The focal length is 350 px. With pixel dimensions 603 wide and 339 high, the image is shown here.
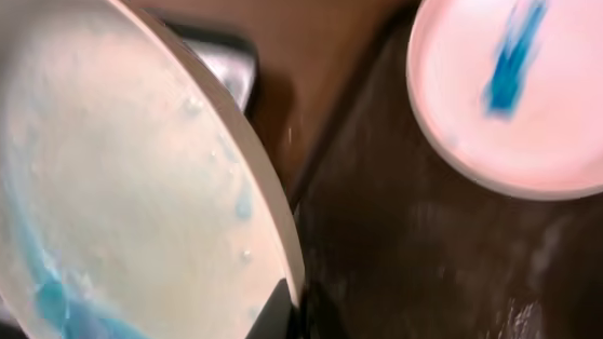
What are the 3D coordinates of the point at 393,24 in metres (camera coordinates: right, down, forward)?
(0.076, -0.119, 0.285)

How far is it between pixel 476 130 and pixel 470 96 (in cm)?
2.6

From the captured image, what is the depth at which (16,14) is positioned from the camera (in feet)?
0.35

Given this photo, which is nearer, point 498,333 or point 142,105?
point 142,105

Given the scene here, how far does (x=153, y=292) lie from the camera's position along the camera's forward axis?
12.6cm

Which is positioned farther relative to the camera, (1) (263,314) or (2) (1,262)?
(2) (1,262)

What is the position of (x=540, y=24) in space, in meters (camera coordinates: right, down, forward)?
(0.177, -0.108, 0.256)

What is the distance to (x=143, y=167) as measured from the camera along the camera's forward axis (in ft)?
0.37

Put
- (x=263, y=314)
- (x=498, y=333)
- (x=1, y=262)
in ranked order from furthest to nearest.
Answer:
1. (x=498, y=333)
2. (x=1, y=262)
3. (x=263, y=314)

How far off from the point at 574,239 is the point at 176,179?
27.8cm

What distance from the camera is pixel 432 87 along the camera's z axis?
26.5 cm

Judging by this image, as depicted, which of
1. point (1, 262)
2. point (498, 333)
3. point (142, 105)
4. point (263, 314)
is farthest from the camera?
point (498, 333)

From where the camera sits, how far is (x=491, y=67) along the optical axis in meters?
0.26

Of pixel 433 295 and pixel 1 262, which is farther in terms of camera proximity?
pixel 433 295

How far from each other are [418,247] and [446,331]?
0.06 metres

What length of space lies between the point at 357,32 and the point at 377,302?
8.38 inches

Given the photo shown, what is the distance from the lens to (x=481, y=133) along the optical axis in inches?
10.30

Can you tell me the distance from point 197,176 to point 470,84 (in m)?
0.23

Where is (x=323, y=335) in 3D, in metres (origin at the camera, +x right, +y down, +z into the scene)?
(0.004, 0.030, 0.063)

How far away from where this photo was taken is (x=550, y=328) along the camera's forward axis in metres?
0.24

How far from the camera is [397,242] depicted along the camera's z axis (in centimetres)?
26.2

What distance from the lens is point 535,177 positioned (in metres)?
0.25

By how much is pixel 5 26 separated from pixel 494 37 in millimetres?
287
